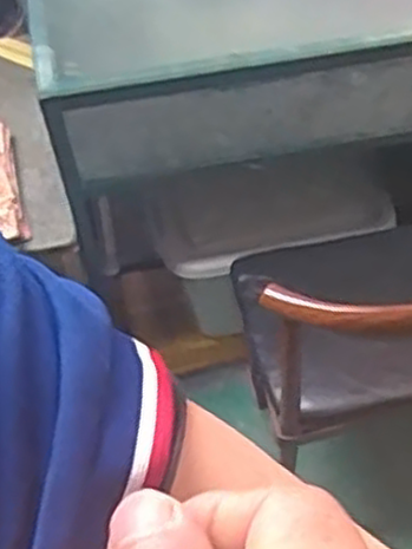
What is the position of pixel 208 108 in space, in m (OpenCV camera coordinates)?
(0.006, -0.227, 1.208)

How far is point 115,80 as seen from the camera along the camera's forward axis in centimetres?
119.8

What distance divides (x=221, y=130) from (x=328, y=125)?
0.152m

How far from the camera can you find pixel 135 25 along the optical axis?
4.110 ft

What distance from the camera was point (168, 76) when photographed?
1.189m

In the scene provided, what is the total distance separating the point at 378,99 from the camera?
1222 millimetres

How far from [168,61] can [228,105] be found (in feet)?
0.324

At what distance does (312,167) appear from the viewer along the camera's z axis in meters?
1.562

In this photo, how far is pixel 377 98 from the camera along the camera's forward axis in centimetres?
122.0

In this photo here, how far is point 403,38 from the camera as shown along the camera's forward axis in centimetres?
119.3

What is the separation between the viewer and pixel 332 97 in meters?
1.199

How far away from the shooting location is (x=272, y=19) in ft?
4.038

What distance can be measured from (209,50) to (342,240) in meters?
0.392

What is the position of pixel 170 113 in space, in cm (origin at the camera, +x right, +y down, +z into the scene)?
(-4.7, -22.3, 123.5)

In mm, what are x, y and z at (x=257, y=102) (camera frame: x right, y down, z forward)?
(75, -236, 1202)

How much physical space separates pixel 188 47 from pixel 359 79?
23.9 cm
